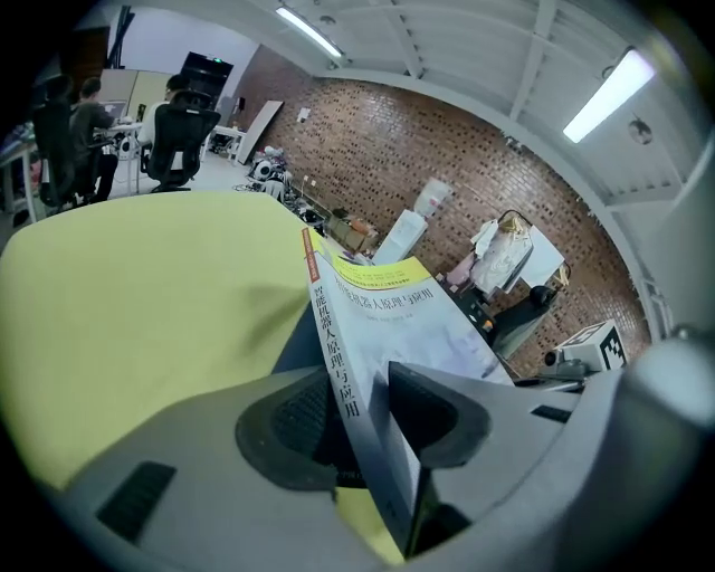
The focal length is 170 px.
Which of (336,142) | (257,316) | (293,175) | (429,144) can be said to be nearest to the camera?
(257,316)

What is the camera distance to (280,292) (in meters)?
0.194

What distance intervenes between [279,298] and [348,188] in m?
2.773

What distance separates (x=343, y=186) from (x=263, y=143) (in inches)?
111.54

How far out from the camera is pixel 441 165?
180.7 centimetres

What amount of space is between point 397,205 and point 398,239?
613mm

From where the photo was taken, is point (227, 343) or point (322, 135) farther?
point (322, 135)

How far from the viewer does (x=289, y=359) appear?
0.119 meters

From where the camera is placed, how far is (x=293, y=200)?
2.280 metres

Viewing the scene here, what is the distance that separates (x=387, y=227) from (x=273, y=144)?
133.78 inches

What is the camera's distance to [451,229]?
77.77 inches

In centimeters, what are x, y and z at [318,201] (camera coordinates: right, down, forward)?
(-73.5, -146.4, 278.0)

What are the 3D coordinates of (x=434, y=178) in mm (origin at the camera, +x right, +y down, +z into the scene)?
(963, -1386, 1897)

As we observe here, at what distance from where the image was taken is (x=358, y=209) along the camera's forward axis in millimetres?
2500

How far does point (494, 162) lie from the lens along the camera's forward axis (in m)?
1.488

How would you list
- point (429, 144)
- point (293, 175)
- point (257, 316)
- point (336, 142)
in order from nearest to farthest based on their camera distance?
point (257, 316), point (429, 144), point (336, 142), point (293, 175)

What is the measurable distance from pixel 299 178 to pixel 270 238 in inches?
133.79

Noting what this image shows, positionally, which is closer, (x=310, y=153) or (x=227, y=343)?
(x=227, y=343)

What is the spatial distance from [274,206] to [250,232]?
0.164 meters

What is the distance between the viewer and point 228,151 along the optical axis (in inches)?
105.66

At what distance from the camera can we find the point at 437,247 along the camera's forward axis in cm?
211.8

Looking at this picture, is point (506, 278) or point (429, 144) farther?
point (429, 144)

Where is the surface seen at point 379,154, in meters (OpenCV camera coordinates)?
(0.278, -1.909, 2.128)
